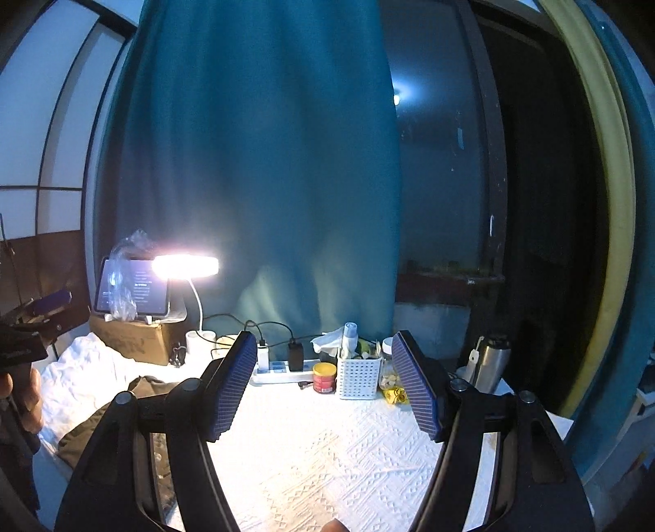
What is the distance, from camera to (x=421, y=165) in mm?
596

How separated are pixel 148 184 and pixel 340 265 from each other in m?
0.614

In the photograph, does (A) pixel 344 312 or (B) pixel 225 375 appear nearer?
(B) pixel 225 375

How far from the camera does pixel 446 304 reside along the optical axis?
2.222 ft

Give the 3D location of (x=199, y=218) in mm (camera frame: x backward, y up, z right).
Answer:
(-587, 128, -322)

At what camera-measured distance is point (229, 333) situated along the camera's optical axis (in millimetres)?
680

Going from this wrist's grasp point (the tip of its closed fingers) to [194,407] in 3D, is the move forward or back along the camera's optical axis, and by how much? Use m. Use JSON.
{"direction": "back", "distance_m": 0.065}

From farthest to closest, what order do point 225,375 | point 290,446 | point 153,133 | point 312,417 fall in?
point 153,133 → point 312,417 → point 290,446 → point 225,375

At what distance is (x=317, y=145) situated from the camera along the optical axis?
19.11 inches

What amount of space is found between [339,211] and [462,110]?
496 mm

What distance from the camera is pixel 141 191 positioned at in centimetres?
60.1

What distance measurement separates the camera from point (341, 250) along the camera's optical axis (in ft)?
1.768

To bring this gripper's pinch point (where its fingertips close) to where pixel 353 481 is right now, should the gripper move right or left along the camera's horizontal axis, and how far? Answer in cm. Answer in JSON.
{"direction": "right", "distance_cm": 4.7}

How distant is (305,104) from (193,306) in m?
0.597

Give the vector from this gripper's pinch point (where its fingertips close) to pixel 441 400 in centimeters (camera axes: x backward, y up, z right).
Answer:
(6.2, -0.6, 3.6)

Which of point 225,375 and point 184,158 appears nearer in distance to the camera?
point 225,375

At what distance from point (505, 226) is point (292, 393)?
716 millimetres

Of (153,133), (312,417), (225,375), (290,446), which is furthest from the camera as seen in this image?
(153,133)

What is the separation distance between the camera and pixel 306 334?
62.8cm

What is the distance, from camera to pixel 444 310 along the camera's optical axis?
689 millimetres

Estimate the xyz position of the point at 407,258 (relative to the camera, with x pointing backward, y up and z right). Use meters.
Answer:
(-0.660, 0.024, 0.224)

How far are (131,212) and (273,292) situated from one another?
1.775 ft

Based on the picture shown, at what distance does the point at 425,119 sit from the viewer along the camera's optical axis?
0.568 metres

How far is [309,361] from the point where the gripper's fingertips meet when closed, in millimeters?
563

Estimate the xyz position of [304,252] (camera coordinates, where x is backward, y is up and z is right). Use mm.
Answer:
(-561, 35, -44)

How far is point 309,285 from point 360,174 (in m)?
0.276

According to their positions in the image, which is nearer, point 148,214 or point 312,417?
point 312,417
